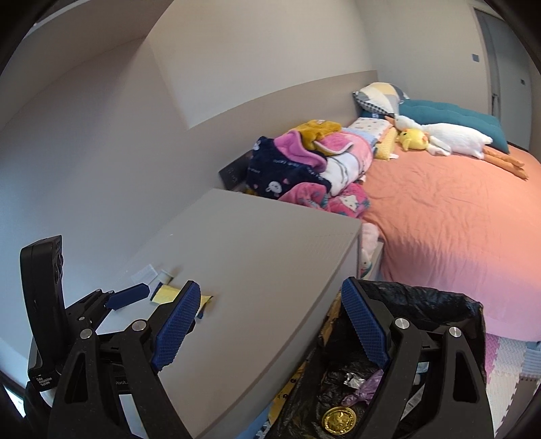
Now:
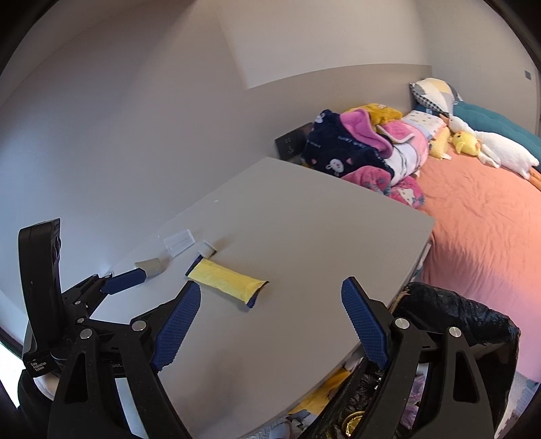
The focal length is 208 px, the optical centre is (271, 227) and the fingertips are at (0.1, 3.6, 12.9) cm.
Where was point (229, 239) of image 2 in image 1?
[182, 267]
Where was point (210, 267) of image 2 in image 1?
[168, 291]
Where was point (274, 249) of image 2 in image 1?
[217, 269]
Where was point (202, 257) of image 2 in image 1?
[161, 284]
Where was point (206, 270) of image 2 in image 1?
[165, 293]
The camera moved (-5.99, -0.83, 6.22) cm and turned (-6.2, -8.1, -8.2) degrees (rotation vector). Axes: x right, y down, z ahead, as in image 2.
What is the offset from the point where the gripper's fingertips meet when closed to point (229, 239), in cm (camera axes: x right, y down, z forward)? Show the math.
Match in image 1: (182, 267)
Lens distortion: too large to triangulate
Estimated depth ≈ 38.6 cm
Right of the camera ≈ -8.0 cm
Down from the camera ≈ 2.4 cm
Offset = (right, down, depth) - fingertips = (-8.0, 2.4, 38.6) - (0.1, 3.6, 12.9) = (-8.1, -1.2, 25.7) cm
Would closing now pinch that exact spot? no
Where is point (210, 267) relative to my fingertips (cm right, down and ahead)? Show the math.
Match in image 1: (168, 291)
Lens distortion: too large to triangulate
Estimated depth ≈ 32.4 cm
Right of the camera ≈ -9.9 cm
Down from the camera ≈ 6.6 cm
Offset = (right, down, depth) - fingertips = (-9.9, 6.6, 32.4) - (0.1, 3.6, 12.9) = (-10.0, 3.0, 19.5) cm
Would closing now pinch that exact spot? no
